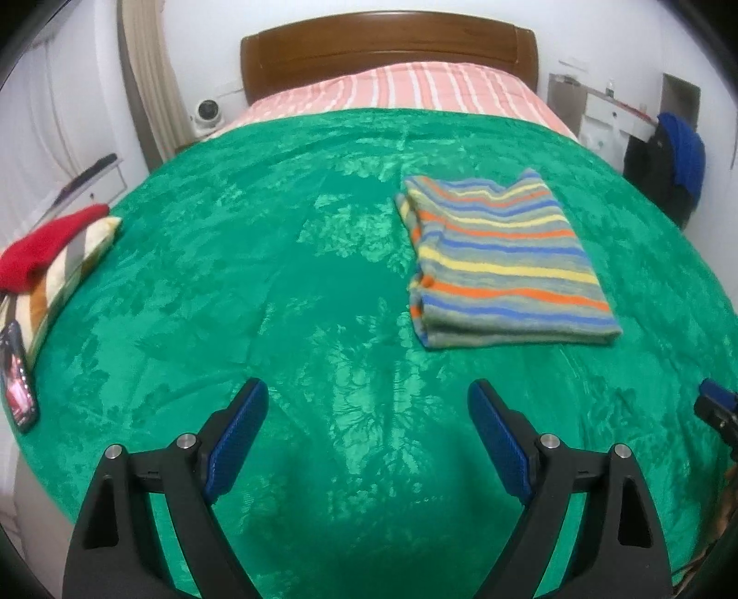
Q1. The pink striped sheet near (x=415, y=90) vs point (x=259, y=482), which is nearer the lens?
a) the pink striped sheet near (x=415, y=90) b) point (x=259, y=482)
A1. b) point (x=259, y=482)

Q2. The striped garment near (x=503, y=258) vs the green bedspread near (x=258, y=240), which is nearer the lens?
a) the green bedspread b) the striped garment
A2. b) the striped garment

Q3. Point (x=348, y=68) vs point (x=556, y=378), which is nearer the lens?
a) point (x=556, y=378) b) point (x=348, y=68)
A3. a) point (x=556, y=378)

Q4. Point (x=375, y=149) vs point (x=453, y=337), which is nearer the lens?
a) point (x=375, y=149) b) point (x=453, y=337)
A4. b) point (x=453, y=337)

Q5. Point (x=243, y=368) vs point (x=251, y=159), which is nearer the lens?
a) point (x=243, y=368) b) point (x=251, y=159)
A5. a) point (x=243, y=368)

